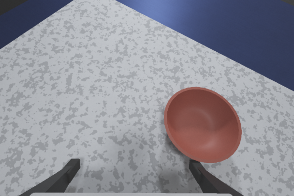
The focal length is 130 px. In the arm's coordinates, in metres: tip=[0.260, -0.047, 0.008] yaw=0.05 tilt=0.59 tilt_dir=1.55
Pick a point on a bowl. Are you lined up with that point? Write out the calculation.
Bowl: pixel (202, 124)
Going straight down, the gripper lands at: (134, 163)
Error right in the picture ≈ 0.078 m
Error up in the picture ≈ 0.042 m
Picture right, in the arm's axes = (cos(yaw), sin(yaw)) = (cos(0.05), sin(0.05)) = (0.999, 0.050)
Picture up, in the arm's axes = (-sin(yaw), cos(yaw)) = (-0.050, 0.999)
Move = error right * picture right + error up * picture up = 0.078 * (0.999, 0.050) + 0.042 * (-0.050, 0.999) = (0.076, 0.046) m
Goal = tip + move = (0.260, -0.047) + (0.076, 0.046) = (0.336, -0.001) m
Distance to move = sqrt(0.076^2 + 0.046^2) = 0.089 m
Lined up (within 0.02 m)? 0.089 >= 0.02, so no
